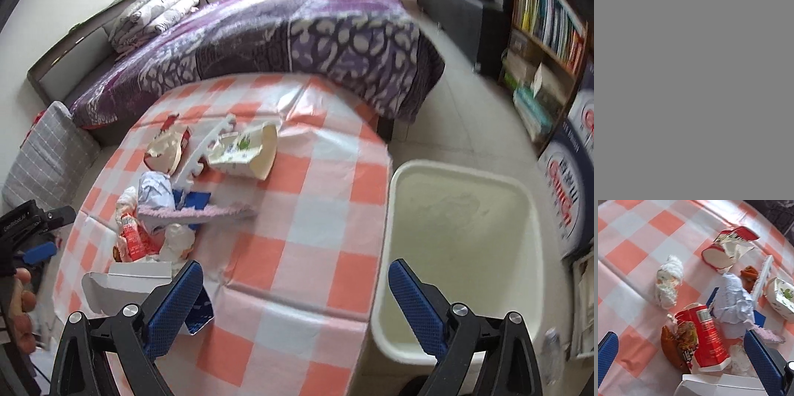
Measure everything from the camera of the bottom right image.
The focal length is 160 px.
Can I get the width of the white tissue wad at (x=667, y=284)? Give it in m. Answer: 0.036m
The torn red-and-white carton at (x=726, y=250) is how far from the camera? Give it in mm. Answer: 253mm
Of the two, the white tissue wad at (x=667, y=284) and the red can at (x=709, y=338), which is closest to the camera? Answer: the red can
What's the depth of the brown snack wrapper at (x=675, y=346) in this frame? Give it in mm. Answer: 199mm
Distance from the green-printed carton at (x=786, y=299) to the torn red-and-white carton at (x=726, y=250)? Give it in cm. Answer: 15.4cm
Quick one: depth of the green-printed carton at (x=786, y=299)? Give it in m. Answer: 0.263m
